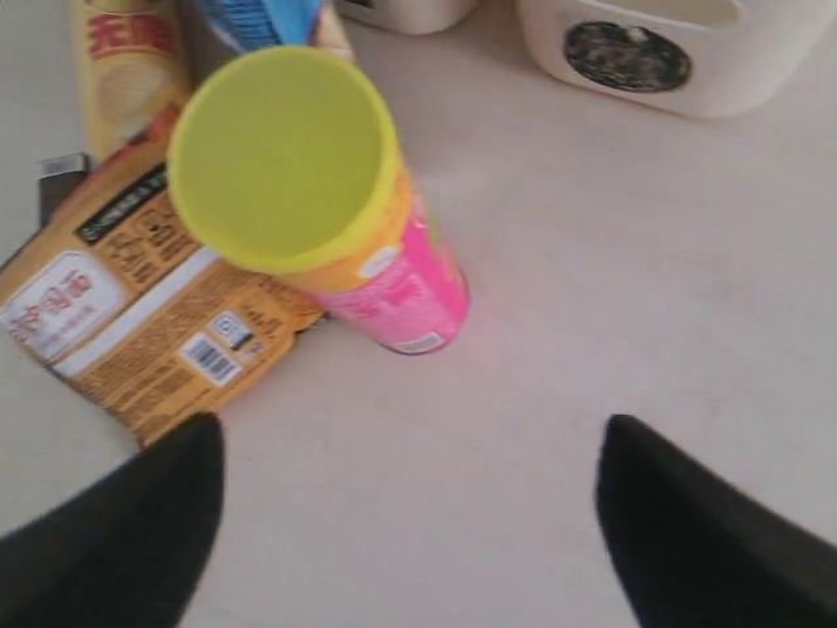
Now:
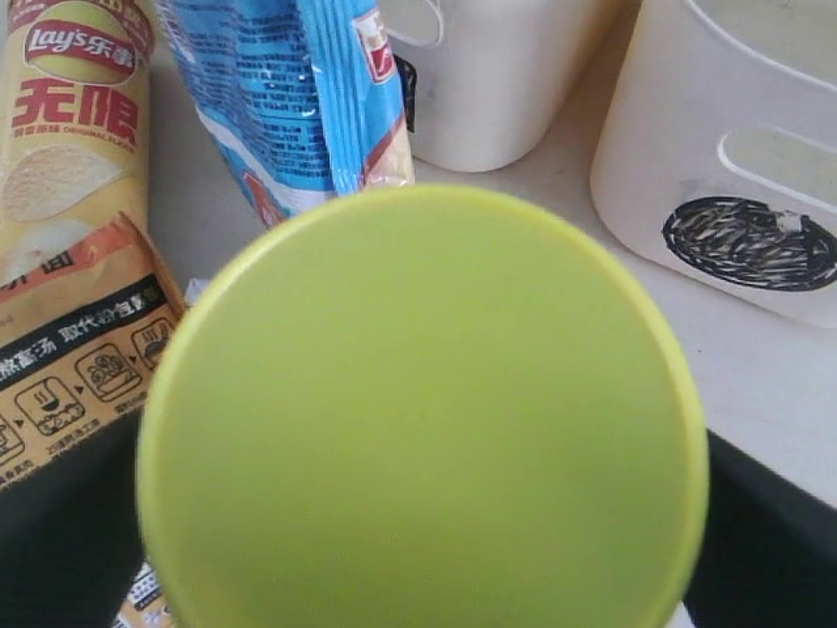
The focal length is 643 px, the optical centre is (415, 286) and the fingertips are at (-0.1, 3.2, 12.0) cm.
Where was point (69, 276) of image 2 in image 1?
[147, 147]
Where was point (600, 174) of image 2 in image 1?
[521, 20]
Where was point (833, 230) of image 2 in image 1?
[665, 34]
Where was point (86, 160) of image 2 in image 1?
[143, 71]
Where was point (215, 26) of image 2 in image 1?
out of view
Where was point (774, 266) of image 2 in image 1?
[647, 72]
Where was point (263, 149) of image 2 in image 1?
[242, 42]
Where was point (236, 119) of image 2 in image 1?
[225, 24]
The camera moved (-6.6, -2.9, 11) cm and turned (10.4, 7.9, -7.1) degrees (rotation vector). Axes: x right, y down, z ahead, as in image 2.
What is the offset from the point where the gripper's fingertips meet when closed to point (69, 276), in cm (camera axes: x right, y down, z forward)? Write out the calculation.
Match in image 1: (147, 147)
Lens distortion: small
With the camera's turn undone = (147, 147) rotated by (-10.4, -7.9, 7.1) degrees = (59, 222)
Disparity in y = 222 − 276 = -54 px
Pixels from centre = 222 − 286 = -64 px
Depth = (focal length × move down − pixels from centre × move ahead) ÷ disparity = (643 × (-2.9) − (-64) × 11) ÷ (-54) = (-1864.7 − (-704)) ÷ (-54) = -1160.7 ÷ (-54) = 21.5 cm
Right of the camera ≈ -11.4 cm
Down from the camera ≈ -0.3 cm
From the fingertips = (right, down, depth) − fingertips = (-11.4, -0.3, 21.5) − (-0.1, 3.2, 12.0) = (-11.3, -3.5, 9.5) cm
Between the fingers? no
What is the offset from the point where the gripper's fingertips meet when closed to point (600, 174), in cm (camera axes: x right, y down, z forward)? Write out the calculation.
Match in image 1: (521, 20)
Lens distortion: small
With the camera's turn undone = (521, 20) rotated by (-10.4, -7.9, 7.1) degrees = (451, 160)
Disparity in x = 451 − 600 = -149 px
Pixels from centre = 451 − 415 = 36 px
Depth = (focal length × move right − pixels from centre × move ahead) ÷ disparity = (643 × (-6.6) − 36 × 11) ÷ (-149) = (-4243.8 − 396) ÷ (-149) = -4639.8 ÷ (-149) = 31.1 cm
Right of the camera = (x − centre x) × depth ÷ focal length = (600 − 415) × 31.1 ÷ 643 = 8.9 cm
Down from the camera = (y − centre y) × depth ÷ focal length = (174 − 286) × 31.1 ÷ 643 = -5.4 cm
From the fingertips = (right, down, depth) − fingertips = (8.9, -5.4, 31.1) − (-0.1, 3.2, 12.0) = (9.0, -8.6, 19.1) cm
Between the fingers? no
